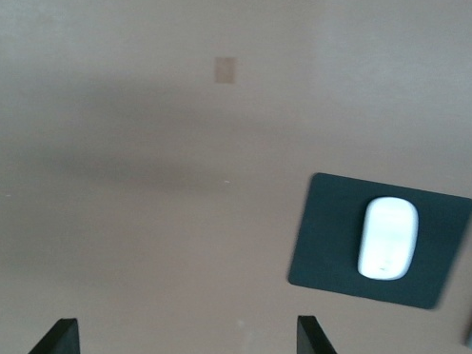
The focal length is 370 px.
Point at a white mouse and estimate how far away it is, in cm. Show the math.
Pixel: (388, 239)
Edges: (363, 235), (414, 242)
Apparent span = √((414 - 363)² + (242 - 235)²) = 51 px
Physical span ≈ 6.5 cm
Distance = focal length × physical span / apparent span = 370 × 6.5 / 51 = 47.2 cm
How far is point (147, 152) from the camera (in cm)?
47.4
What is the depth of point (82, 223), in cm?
51.4
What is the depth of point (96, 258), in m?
0.53
